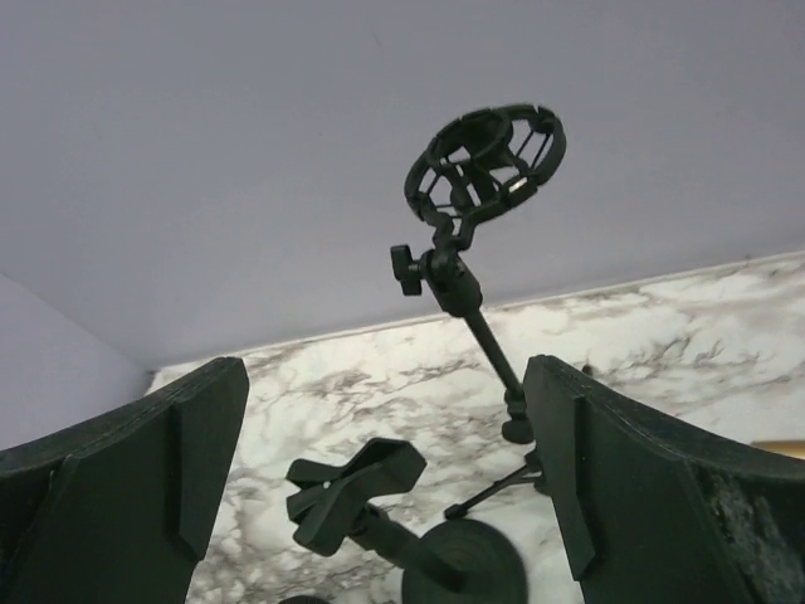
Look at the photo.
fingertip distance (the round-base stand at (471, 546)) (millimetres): 334
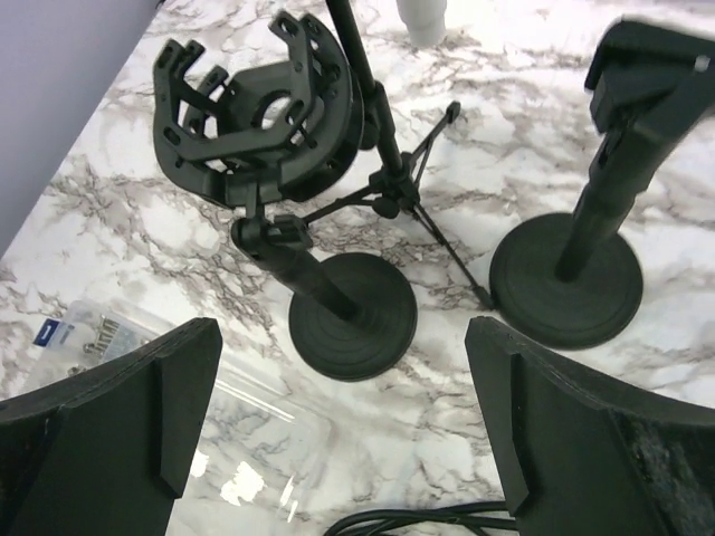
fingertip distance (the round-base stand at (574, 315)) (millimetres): 236
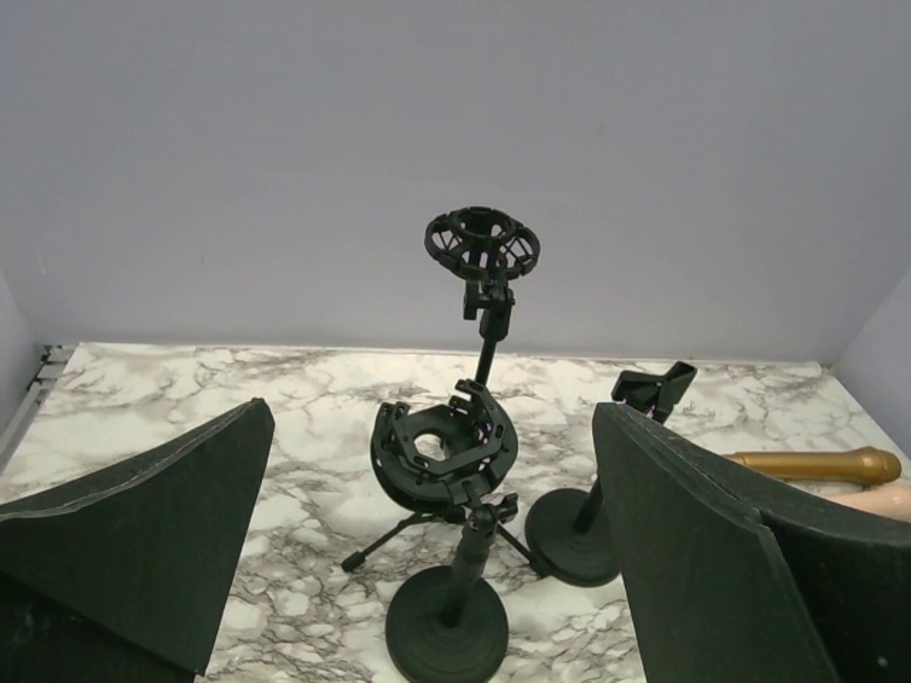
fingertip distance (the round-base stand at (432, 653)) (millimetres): 396
